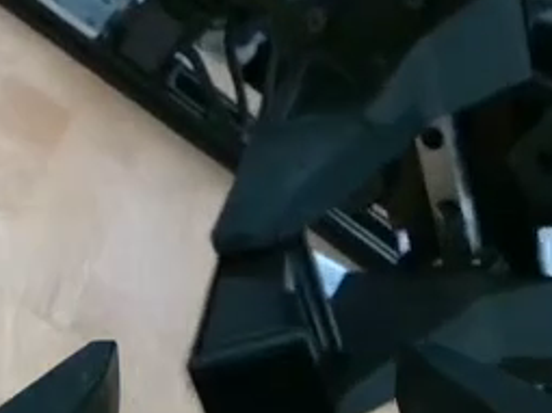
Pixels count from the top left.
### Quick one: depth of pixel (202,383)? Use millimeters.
89

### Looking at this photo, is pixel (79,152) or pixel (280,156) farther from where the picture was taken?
pixel (79,152)

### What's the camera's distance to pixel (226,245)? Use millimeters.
119

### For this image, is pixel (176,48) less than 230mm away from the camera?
no

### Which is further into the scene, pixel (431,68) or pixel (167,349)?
pixel (167,349)

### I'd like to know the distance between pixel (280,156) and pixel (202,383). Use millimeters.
57

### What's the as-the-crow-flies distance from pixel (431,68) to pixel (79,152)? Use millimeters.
304

